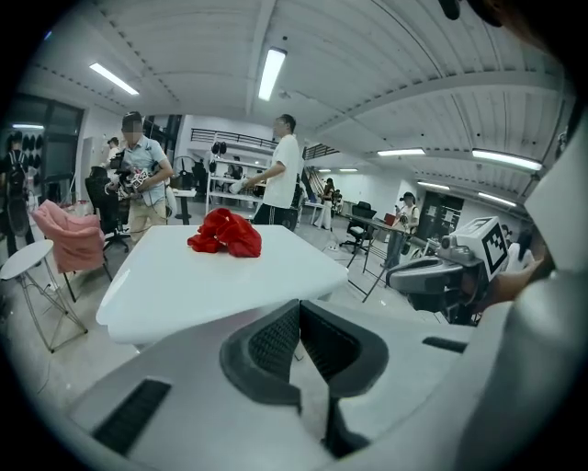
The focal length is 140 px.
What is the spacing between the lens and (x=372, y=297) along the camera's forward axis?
62.05 inches

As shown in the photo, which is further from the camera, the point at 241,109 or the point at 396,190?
the point at 396,190

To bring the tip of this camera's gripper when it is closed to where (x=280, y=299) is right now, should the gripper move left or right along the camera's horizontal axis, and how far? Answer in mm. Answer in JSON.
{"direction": "left", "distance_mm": 51}

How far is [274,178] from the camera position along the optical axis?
4.153 ft

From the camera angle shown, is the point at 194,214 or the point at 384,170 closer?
the point at 194,214

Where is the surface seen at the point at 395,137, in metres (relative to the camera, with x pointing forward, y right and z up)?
(2.510, 2.369, 2.271)

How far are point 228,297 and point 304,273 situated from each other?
10.38 inches

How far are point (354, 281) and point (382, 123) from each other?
10.396 ft

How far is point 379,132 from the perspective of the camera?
2.591 meters

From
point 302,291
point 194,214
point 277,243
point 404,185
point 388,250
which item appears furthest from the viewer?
point 404,185

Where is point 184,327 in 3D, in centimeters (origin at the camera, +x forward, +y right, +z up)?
(20.3, -22.9, -19.4)

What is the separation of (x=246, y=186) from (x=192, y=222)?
2.298 meters

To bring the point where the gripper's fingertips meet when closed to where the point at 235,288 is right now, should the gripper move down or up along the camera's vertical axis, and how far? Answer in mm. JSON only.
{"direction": "down", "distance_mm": 99}

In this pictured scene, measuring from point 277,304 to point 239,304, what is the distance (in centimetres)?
9.8

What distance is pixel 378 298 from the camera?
5.150ft

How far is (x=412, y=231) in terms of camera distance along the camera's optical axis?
2187 mm

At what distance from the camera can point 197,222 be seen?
107.82 inches

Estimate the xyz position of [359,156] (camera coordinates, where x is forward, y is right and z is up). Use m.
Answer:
(4.267, 2.213, 2.646)

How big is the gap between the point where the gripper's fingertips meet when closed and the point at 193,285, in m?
0.352

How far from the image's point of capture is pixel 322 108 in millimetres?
2372

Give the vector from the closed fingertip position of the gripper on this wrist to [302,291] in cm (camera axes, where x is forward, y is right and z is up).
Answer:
(28.9, 1.1, -12.5)

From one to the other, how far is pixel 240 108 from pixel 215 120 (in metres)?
6.192

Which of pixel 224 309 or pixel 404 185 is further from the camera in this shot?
pixel 404 185

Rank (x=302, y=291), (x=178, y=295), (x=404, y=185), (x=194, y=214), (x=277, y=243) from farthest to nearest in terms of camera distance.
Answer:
(x=404, y=185) > (x=194, y=214) > (x=277, y=243) > (x=302, y=291) > (x=178, y=295)

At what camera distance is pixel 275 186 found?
128.6 cm

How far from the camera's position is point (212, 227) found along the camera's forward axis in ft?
1.501

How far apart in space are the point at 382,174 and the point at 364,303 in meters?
5.211
